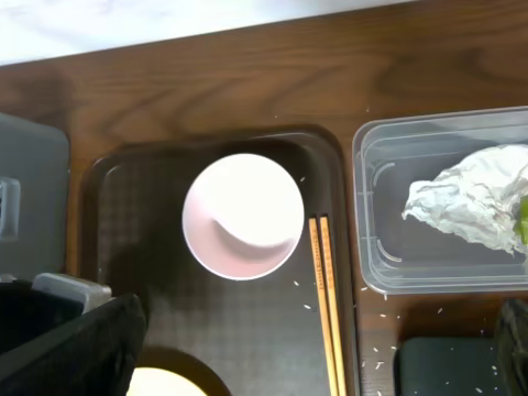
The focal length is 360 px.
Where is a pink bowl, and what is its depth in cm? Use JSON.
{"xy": [243, 205], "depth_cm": 38.5}
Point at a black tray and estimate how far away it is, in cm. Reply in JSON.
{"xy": [238, 326], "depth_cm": 37.5}
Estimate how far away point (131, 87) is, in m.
0.431
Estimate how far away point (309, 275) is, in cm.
37.1
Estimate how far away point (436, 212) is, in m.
0.344
